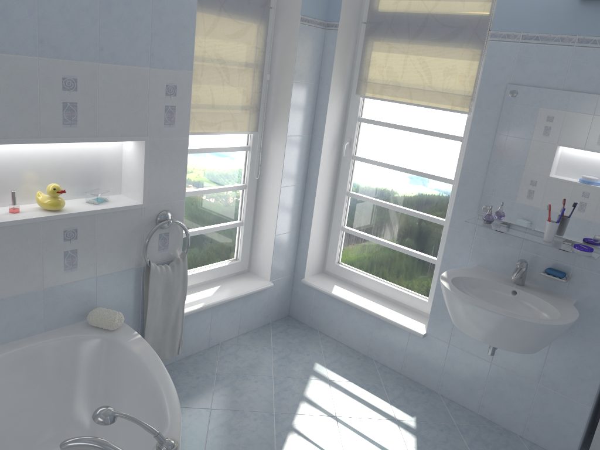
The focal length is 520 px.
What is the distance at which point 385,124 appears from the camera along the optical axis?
332 cm

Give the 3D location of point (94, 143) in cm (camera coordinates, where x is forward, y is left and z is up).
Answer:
(253, 100, 40)

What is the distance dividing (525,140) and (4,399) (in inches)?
105

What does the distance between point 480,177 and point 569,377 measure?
3.62 feet

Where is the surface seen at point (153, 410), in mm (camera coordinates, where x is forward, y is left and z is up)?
(2107, 593, -752)

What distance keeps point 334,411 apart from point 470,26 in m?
2.23

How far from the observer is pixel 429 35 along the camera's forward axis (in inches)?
119

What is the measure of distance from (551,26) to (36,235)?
2.52 m

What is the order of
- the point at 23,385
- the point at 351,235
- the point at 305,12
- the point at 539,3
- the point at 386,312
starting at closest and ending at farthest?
the point at 23,385
the point at 539,3
the point at 305,12
the point at 386,312
the point at 351,235

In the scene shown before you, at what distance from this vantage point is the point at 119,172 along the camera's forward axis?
2.68 metres

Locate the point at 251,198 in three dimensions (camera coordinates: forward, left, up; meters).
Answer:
(3.46, 0.33, 0.17)

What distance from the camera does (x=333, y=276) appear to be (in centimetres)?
379

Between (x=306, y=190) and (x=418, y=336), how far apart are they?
1.21m

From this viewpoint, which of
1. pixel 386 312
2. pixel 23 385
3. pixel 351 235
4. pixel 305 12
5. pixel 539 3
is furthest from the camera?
pixel 351 235

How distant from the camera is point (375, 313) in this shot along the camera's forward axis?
330 cm

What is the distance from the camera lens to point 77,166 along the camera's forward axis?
2.50m

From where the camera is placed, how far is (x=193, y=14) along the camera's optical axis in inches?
99.3

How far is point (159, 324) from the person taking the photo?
2.83 m

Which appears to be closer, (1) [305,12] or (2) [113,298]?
(2) [113,298]

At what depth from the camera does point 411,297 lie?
3.37 metres

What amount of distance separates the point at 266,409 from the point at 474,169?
5.56ft

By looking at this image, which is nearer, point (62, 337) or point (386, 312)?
point (62, 337)

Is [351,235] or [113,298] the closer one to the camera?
[113,298]
